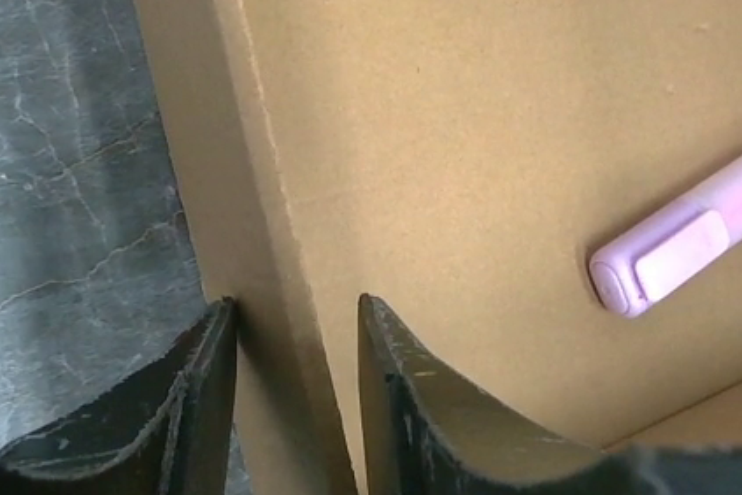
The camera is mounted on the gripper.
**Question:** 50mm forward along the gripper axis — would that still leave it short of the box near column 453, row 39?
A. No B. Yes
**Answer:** B

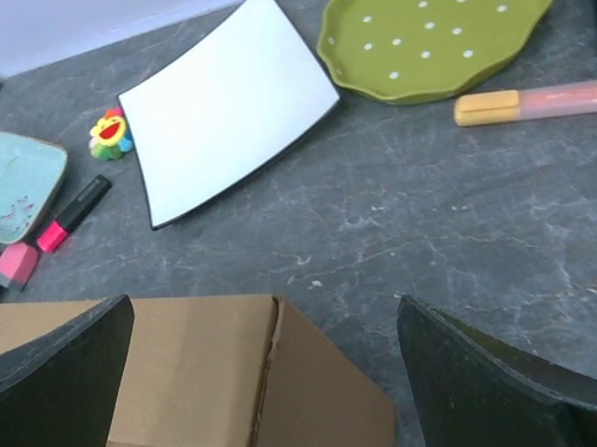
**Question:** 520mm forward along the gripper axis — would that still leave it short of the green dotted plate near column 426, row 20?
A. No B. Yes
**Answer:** A

